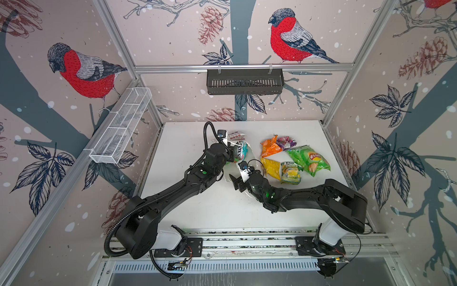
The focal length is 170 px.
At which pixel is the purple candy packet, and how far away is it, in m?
(282, 140), 1.036 m
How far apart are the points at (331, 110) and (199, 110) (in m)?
0.904
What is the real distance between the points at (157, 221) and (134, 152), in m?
0.682
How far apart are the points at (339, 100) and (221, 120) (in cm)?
78.4
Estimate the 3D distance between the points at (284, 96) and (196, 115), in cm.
61.4
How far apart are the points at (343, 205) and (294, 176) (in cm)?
42.4
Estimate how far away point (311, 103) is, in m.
1.161
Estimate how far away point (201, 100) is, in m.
1.116
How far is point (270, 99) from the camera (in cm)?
113.9
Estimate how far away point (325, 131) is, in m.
1.229
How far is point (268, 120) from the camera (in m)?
1.250
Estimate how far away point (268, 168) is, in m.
0.920
